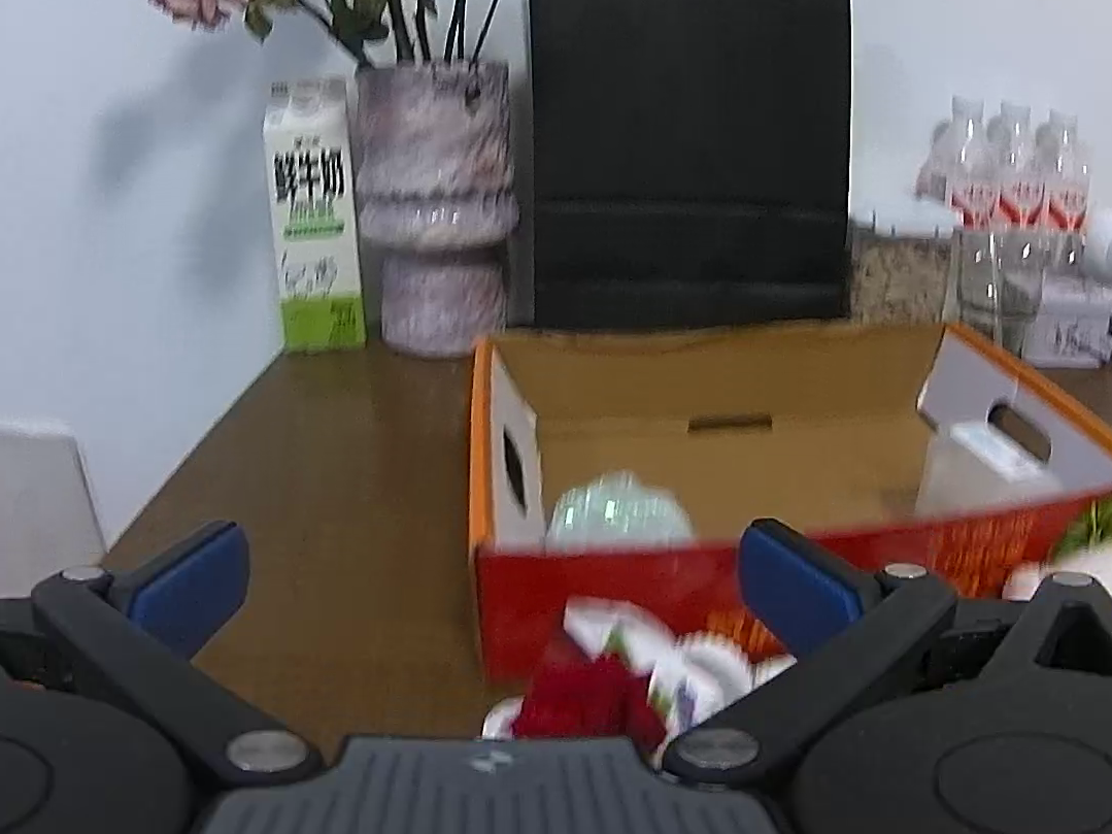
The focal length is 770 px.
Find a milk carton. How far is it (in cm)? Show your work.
Location: (308, 156)
Edges: (302, 82), (323, 349)
Span in the image = sqrt((323 - 302)^2 + (349 - 82)^2) = 268 px
Physical span: about 23.8 cm
Depth = focal length * physical span / span in the image = 770 * 23.8 / 268 = 68.4 cm
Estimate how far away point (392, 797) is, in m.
0.05
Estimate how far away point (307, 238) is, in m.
0.65
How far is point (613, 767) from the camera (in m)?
0.06
